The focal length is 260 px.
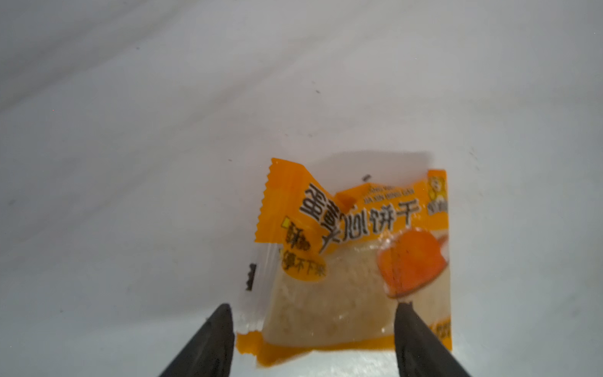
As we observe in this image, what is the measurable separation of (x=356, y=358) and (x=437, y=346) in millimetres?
67

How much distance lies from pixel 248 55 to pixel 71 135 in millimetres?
82

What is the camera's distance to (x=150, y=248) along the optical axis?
11.7cm

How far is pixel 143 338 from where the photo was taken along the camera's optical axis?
119 millimetres

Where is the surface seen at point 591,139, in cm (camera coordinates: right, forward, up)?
(15.8, 13.0, 2.5)

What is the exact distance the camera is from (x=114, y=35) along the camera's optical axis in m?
0.114

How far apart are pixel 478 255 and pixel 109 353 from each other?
17.5 centimetres

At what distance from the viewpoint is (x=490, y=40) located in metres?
0.125

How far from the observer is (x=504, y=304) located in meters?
0.130

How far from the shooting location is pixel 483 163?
0.414 feet

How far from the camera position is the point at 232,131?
11.8 cm

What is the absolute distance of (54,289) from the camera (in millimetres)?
116

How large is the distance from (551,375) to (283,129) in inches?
7.17

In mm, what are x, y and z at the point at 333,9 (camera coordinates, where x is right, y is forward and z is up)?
(15, 119, 81)

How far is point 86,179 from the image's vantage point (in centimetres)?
11.5

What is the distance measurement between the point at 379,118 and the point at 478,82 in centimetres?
5.6

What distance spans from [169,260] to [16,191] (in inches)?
2.62

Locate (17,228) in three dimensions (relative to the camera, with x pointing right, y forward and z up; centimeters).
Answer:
(-11.7, 11.4, -1.5)
